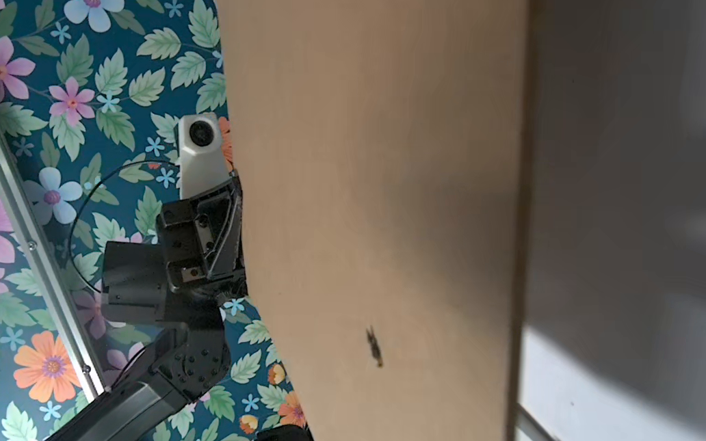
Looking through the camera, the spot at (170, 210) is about 14.5 in away.
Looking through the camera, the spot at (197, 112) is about 31.2 in away.
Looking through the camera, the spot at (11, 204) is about 26.8 in away.
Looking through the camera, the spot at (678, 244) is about 5.0 in away.
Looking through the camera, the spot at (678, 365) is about 5.5 in away.
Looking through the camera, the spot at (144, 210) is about 30.8 in away.
